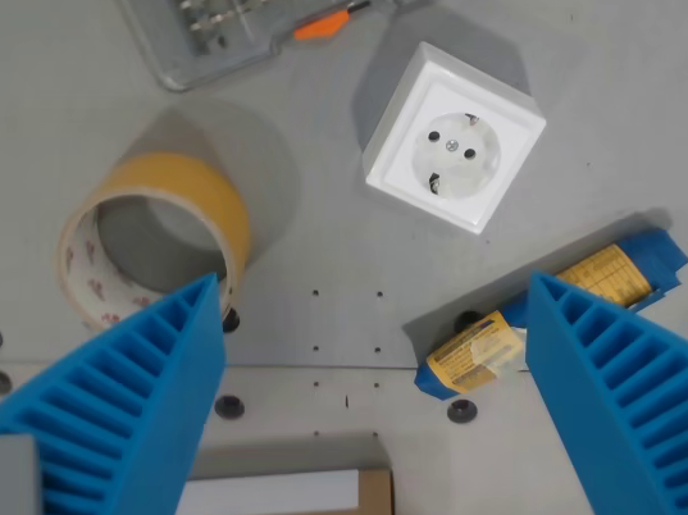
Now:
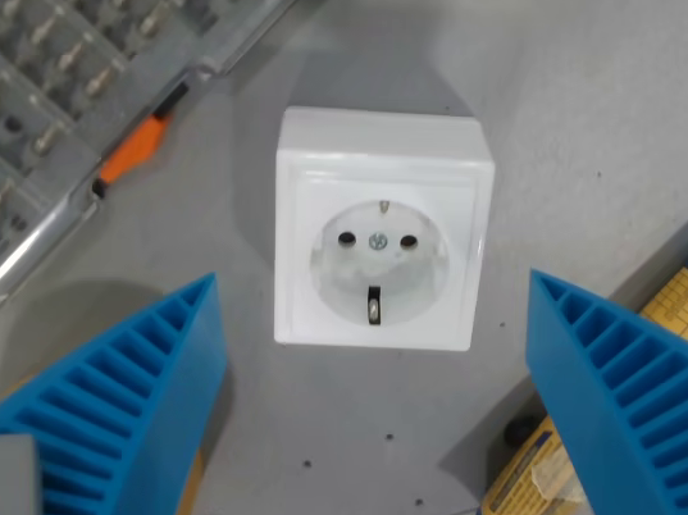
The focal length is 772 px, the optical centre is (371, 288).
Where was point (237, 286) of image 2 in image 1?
[331, 146]
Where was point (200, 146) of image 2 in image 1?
[354, 42]
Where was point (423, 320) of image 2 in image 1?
[464, 203]
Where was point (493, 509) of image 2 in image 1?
[437, 360]
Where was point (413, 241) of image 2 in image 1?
[472, 154]
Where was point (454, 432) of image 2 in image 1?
[424, 306]
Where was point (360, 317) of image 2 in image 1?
[427, 186]
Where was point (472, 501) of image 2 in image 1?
[414, 361]
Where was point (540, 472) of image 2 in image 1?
[477, 344]
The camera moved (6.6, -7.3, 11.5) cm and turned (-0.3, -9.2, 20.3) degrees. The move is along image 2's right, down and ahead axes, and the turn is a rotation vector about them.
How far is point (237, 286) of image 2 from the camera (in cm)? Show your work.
In image 1: (331, 146)
Lens distortion: small
Without the rotation = (331, 146) rotated by (0.3, 9.2, -20.3) degrees = (405, 143)
Parallax in x = 405 - 237 = 168 px
Pixels from centre = 405 - 371 = 34 px
Depth = (focal length × move right - pixels from centre × move ahead) / parallax = (772 × 6.6 - 34 × 11.5) / 168 = (5095.2 - 391) / 168 = 4704.2 / 168 = 28.0 cm
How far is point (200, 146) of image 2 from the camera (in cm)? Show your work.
In image 1: (354, 42)
Lens distortion: small
Without the rotation = (354, 42) rotated by (0.3, 9.2, -20.3) degrees = (390, 37)
Parallax in x = 390 - 200 = 190 px
Pixels from centre = 390 - 371 = 19 px
Depth = (focal length × move right - pixels from centre × move ahead) / parallax = (772 × 6.6 - 19 × 11.5) / 190 = (5095.2 - 218.5) / 190 = 4876.7 / 190 = 25.7 cm
